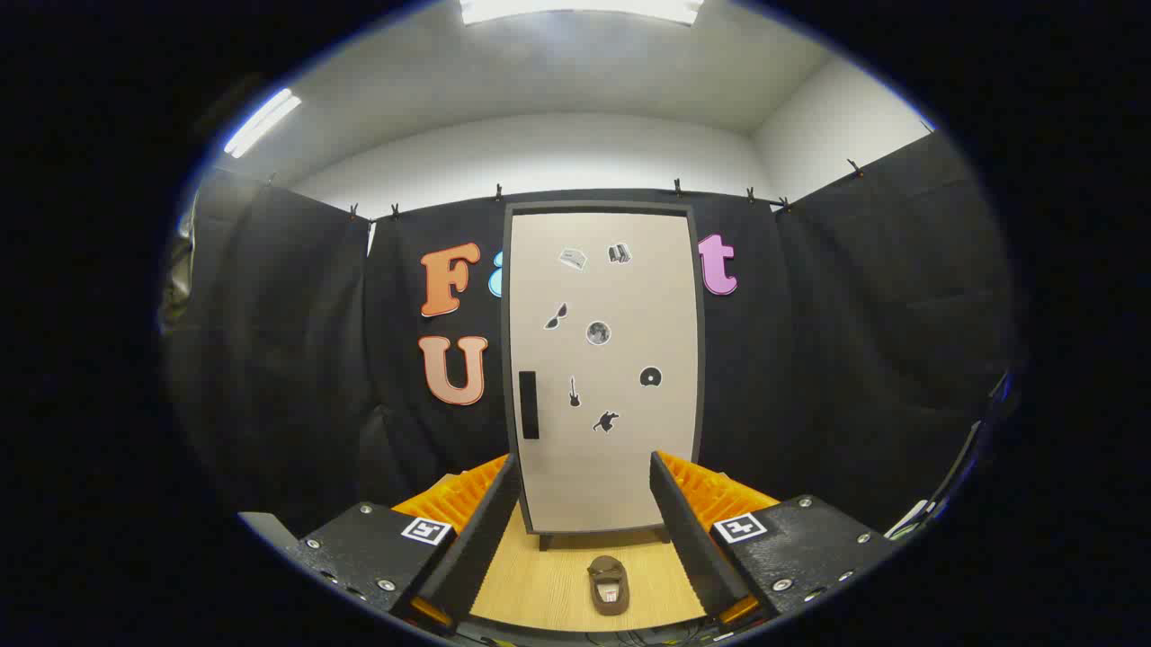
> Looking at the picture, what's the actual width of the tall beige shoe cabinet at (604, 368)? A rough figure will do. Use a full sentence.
The width of the tall beige shoe cabinet at (604, 368) is 34 centimeters.
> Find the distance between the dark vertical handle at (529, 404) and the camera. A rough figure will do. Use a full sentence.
From the lens, the dark vertical handle at (529, 404) is about 50 centimeters away.
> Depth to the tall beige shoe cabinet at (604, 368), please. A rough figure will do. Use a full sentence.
Measured from the camera, the tall beige shoe cabinet at (604, 368) is 51 centimeters away.
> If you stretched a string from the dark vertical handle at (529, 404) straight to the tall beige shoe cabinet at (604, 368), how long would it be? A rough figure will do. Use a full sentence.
The real-world distance between the dark vertical handle at (529, 404) and the tall beige shoe cabinet at (604, 368) is approximately 15 centimeters.
